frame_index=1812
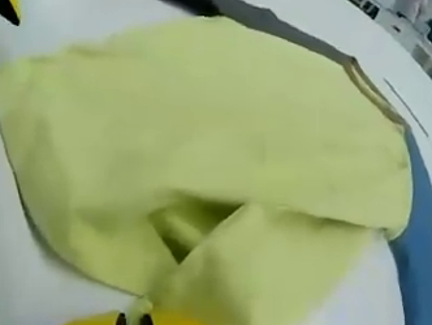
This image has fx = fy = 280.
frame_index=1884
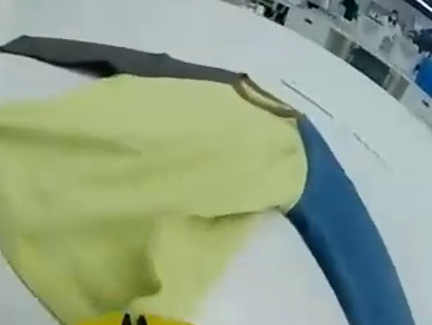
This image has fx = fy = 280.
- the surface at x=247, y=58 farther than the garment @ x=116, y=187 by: 36 centimetres
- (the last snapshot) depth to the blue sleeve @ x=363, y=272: 25 centimetres
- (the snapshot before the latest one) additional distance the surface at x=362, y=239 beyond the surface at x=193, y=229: 5 centimetres
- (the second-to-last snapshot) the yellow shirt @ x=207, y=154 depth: 15 centimetres
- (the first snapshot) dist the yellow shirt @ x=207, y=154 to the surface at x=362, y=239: 13 centimetres
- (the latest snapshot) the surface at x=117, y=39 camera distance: 50 centimetres
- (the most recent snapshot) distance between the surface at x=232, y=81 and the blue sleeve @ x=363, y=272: 34 centimetres
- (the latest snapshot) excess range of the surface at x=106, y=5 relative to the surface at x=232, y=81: 26 centimetres
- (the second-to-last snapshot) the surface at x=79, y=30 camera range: 23 centimetres
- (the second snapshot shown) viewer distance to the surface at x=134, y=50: 46 centimetres
